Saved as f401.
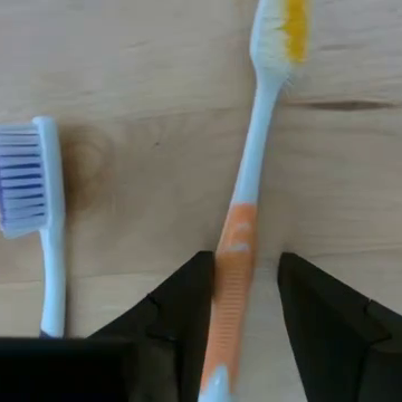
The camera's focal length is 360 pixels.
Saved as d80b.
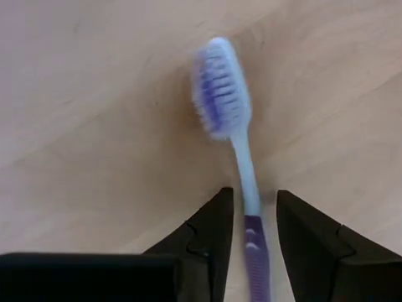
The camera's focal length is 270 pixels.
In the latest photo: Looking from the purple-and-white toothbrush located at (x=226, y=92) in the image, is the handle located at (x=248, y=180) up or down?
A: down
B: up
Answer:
A
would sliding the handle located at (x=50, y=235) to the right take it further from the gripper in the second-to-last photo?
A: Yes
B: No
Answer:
B
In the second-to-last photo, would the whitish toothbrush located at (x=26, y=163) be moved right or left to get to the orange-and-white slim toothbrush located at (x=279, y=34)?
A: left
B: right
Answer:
B
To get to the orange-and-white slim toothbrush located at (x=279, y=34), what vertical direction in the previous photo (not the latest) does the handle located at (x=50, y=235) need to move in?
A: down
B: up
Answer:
B
